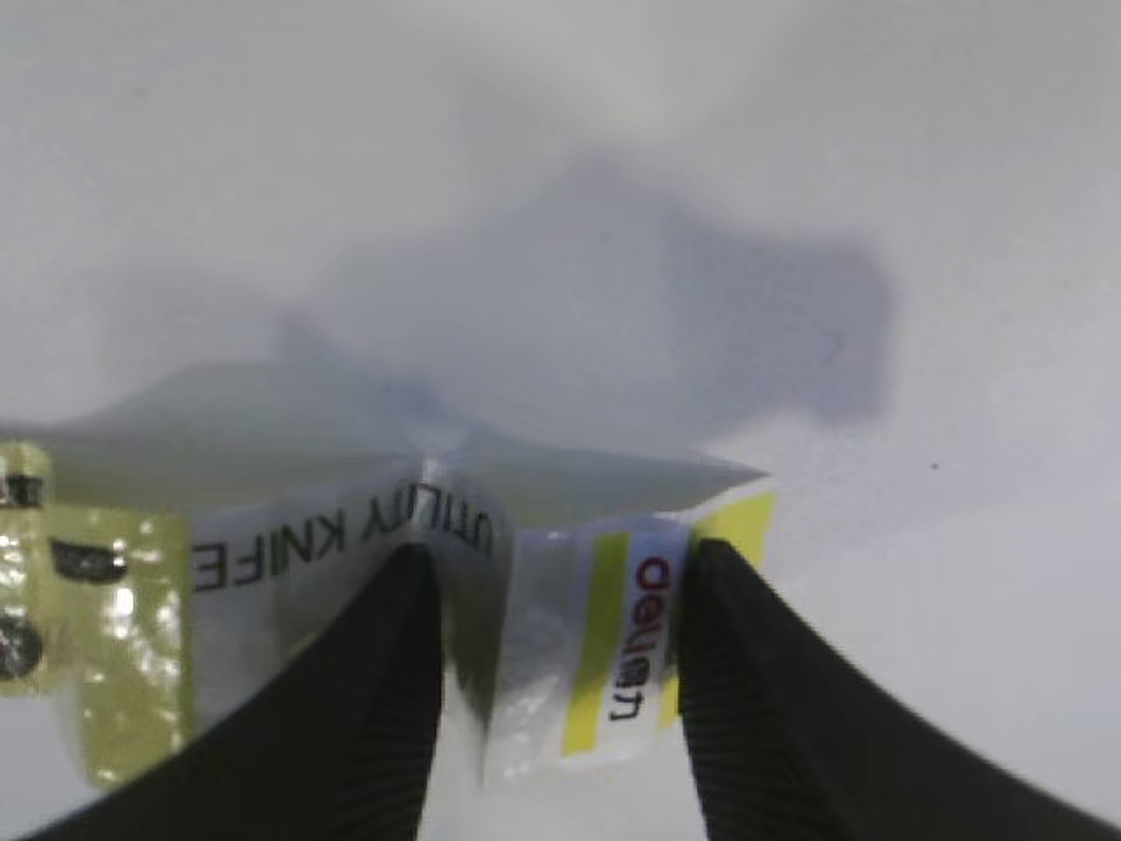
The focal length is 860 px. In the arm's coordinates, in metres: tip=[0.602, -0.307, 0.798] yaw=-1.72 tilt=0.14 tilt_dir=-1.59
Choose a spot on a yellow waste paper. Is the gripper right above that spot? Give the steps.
Yellow waste paper: at (606, 631)
Where the gripper would land: (555, 567)
Error right in the picture ≈ 0.005 m
Error up in the picture ≈ -0.002 m
Picture right, in the arm's axes = (cos(yaw), sin(yaw)) = (cos(-1.72), sin(-1.72)) = (-0.149, -0.989)
Picture up, in the arm's axes = (-sin(yaw), cos(yaw)) = (0.989, -0.149)
Move = error right × picture right + error up × picture up = 0.005 × (-0.149, -0.989) + (-0.002) × (0.989, -0.149) = (-0.003, -0.005) m
Goal = tip + move = (0.602, -0.307) + (-0.003, -0.005) = (0.599, -0.312) m
Length of the move = √((-0.003)² + (-0.005)²) = 0.006 m
Lined up (within 0.02 m)? 0.006 < 0.02, so yes
